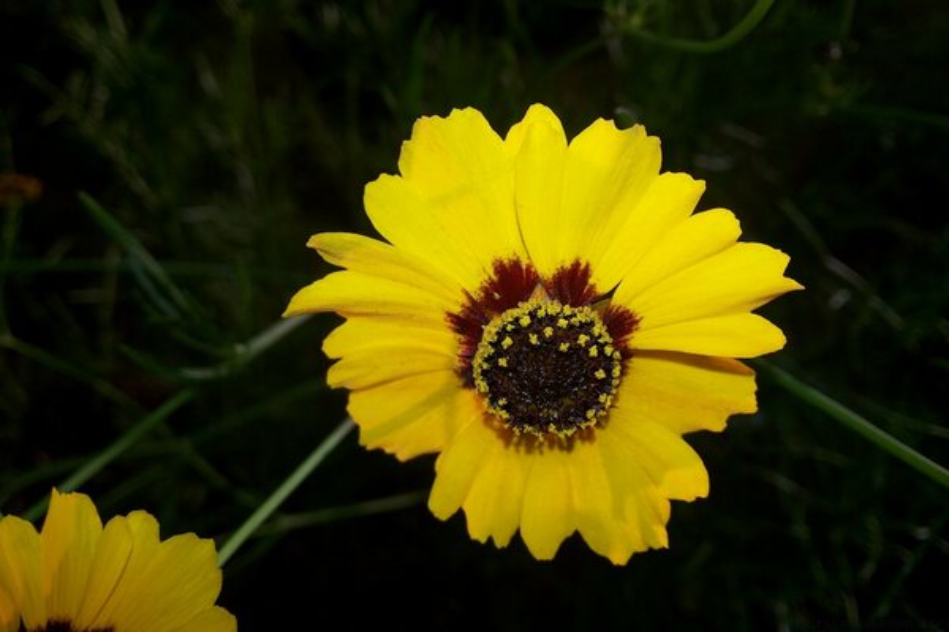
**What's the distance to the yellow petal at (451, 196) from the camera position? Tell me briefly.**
About 12.7 centimetres.

